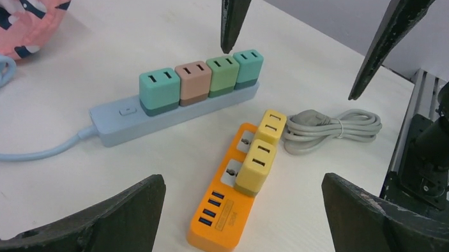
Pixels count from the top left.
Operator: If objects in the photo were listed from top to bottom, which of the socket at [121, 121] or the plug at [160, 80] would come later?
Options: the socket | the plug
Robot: the socket
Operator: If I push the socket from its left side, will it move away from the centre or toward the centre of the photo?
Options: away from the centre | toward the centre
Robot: toward the centre
